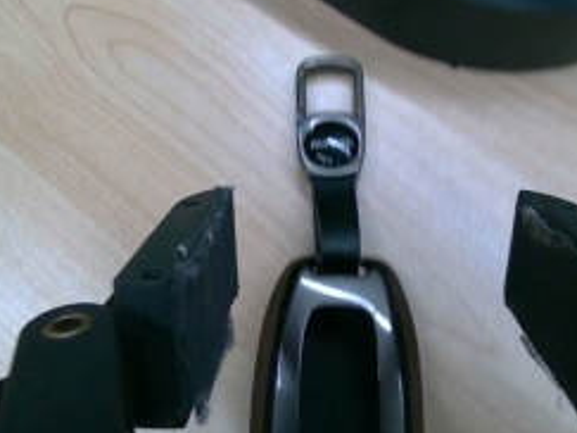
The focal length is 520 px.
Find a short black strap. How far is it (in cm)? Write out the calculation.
Pixel: (333, 191)
Edge pixels: (314, 225), (357, 223)
Size in pixels = sqrt((357 - 314)**2 + (225 - 223)**2) = 43 px
Physical size ~ 1.2 cm
Depth = focal length * physical size / size in pixels = 520 * 1.2 / 43 = 14.5 cm
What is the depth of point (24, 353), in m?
0.061
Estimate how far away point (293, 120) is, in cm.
16.3
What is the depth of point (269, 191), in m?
0.155
